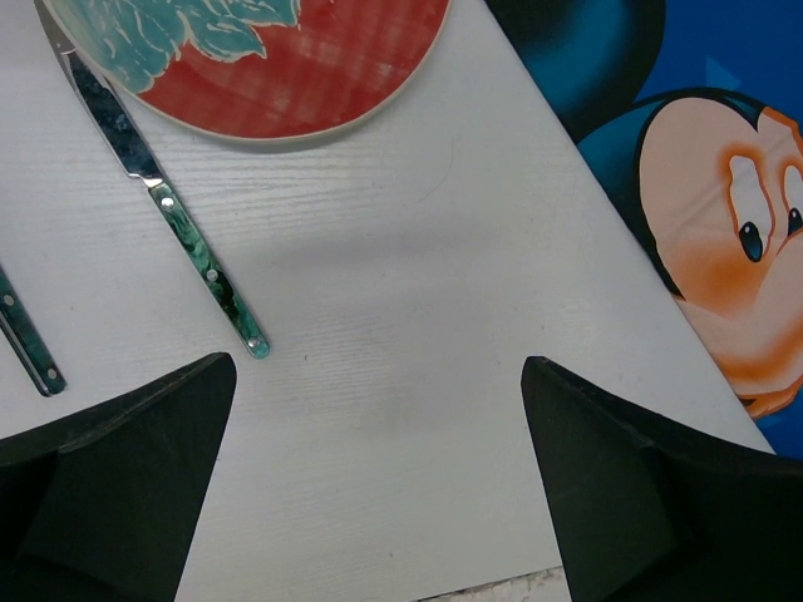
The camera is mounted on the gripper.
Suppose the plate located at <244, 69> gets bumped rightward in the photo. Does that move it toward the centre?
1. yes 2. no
1
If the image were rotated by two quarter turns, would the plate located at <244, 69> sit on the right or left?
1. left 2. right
2
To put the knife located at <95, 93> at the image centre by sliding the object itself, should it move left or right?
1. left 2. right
2
